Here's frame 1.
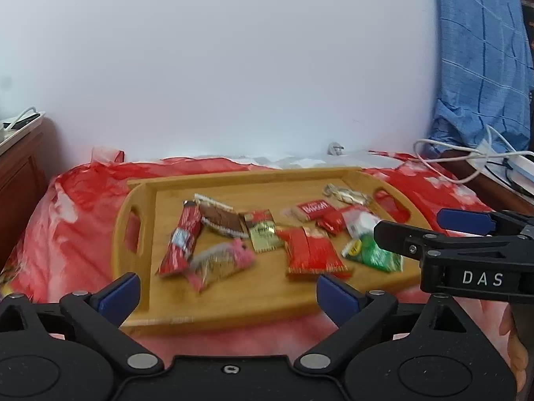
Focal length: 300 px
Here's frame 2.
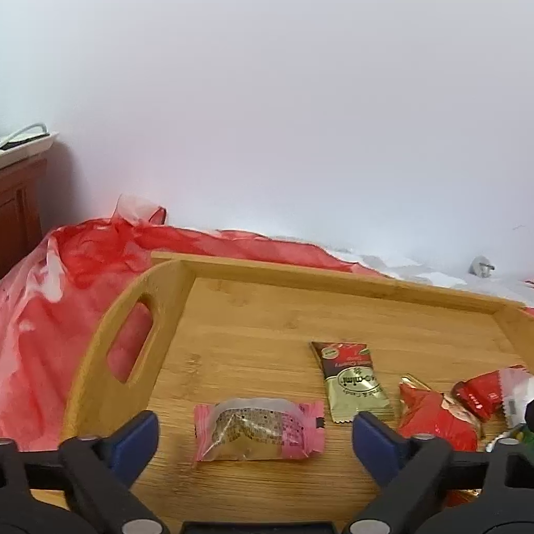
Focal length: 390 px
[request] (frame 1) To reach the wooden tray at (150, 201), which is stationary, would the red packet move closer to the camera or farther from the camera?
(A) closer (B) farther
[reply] (B) farther
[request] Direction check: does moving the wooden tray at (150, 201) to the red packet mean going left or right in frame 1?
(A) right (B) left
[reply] (A) right
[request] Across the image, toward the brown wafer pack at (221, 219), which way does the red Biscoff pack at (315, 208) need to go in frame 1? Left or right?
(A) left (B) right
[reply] (A) left
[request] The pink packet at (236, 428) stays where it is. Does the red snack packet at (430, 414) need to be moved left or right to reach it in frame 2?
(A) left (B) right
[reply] (A) left
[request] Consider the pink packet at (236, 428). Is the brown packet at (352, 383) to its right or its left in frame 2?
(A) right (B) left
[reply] (A) right
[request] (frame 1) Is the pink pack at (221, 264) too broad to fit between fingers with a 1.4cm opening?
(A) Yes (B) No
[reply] (A) Yes
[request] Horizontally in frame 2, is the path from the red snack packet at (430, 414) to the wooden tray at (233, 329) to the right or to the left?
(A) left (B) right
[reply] (A) left
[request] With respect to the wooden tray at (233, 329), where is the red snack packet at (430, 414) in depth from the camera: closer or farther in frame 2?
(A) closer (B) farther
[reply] (A) closer
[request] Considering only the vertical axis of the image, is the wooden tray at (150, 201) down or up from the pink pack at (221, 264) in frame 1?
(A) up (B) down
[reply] (A) up
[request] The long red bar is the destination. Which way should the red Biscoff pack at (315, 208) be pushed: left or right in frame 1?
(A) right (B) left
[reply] (B) left
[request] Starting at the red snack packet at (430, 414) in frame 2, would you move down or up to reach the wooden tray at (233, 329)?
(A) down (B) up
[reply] (B) up
